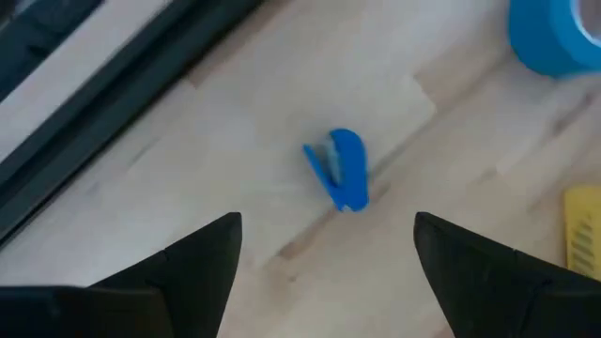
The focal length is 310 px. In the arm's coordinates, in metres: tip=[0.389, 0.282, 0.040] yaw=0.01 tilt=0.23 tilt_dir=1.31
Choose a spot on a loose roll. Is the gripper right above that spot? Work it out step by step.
Loose roll: pixel (556, 38)
Where the gripper would land: (316, 197)
Offset right in the image ~ 0.104 m
Offset up in the image ~ 0.074 m
Image right, in the arm's axes = (cos(yaw), sin(yaw)) = (cos(0.01), sin(0.01)) = (1.000, 0.010)
Image up, in the arm's axes = (-sin(yaw), cos(yaw)) = (-0.010, 1.000)
Move = offset right * image right + offset up * image up = 0.104 * (1.000, 0.010) + 0.074 * (-0.010, 1.000) = (0.103, 0.075) m
New position = tip + move = (0.389, 0.282) + (0.103, 0.075) = (0.492, 0.357) m
Length of the move = sqrt(0.103**2 + 0.075**2) = 0.127 m
Lined up (within 0.02 m)? 0.127 >= 0.02, so no
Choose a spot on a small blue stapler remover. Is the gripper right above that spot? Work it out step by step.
Small blue stapler remover: pixel (338, 169)
Where the gripper would land: (316, 197)
Offset right in the image ~ 0.008 m
Offset up in the image ~ 0.017 m
Image right, in the arm's axes = (cos(yaw), sin(yaw)) = (cos(0.01), sin(0.01)) = (1.000, 0.010)
Image up, in the arm's axes = (-sin(yaw), cos(yaw)) = (-0.010, 1.000)
Move = offset right * image right + offset up * image up = 0.008 * (1.000, 0.010) + 0.017 * (-0.010, 1.000) = (0.008, 0.017) m
New position = tip + move = (0.389, 0.282) + (0.008, 0.017) = (0.397, 0.299) m
Length of the move = sqrt(0.008**2 + 0.017**2) = 0.019 m
Lined up (within 0.02 m)? 0.019 < 0.02, so yes
